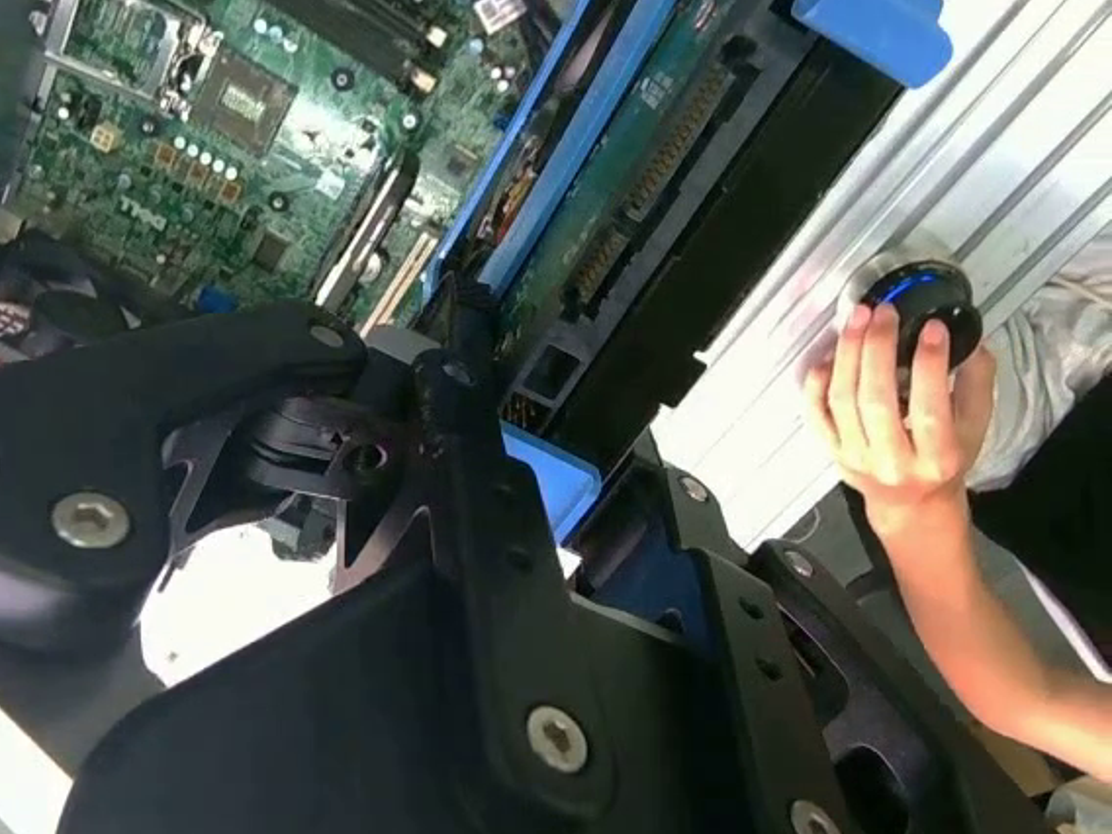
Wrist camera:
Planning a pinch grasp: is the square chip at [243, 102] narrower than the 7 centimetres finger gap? yes
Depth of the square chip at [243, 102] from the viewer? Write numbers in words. thirty-nine centimetres
